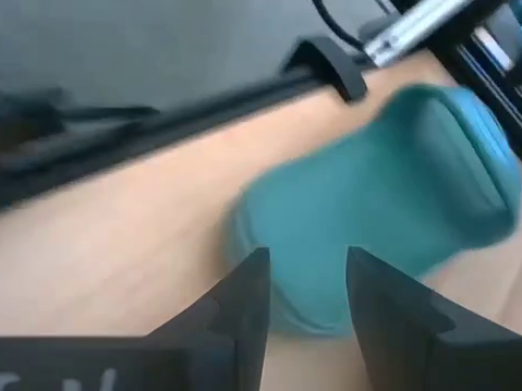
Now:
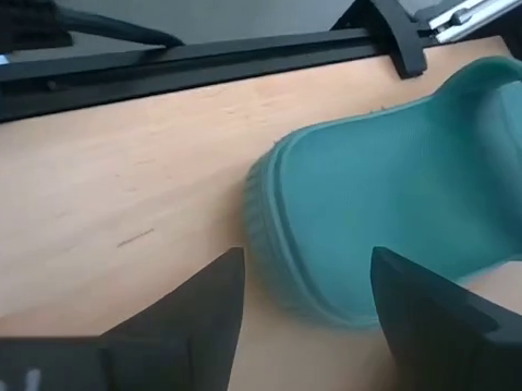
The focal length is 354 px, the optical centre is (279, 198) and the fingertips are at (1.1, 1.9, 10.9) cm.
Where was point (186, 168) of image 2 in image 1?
[171, 218]
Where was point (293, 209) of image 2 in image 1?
[267, 239]
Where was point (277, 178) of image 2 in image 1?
[250, 216]
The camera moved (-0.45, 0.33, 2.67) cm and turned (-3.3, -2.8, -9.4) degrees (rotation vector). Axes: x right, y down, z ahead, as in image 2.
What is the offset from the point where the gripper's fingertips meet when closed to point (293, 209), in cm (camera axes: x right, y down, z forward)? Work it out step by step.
In image 1: (267, 239)
Lens distortion: small
Corrected for the turn = (267, 239) rotated by (3.3, 2.8, 9.4) degrees = (279, 217)
Shift in x = 279 − 293 = -14 px
Pixels from centre = 279 − 279 = 0 px
Depth = (focal length × move right − pixels from centre × move ahead) ÷ shift = (354 × (-0.45) − 0 × 2.67) ÷ (-14) = (-159.3 − 0) ÷ (-14) = -159.3 ÷ (-14) = 11.4 cm
Right of the camera = (x − centre x) × depth ÷ focal length = (293 − 279) × 11.4 ÷ 354 = 0.5 cm
Down from the camera = (y − centre y) × depth ÷ focal length = (209 − 198) × 11.4 ÷ 354 = 0.4 cm
Offset = (right, down, depth) − fingertips = (0.5, 0.4, 11.4) − (1.1, 1.9, 10.9) = (-0.6, -1.5, 0.5) cm
Between the fingers? maybe
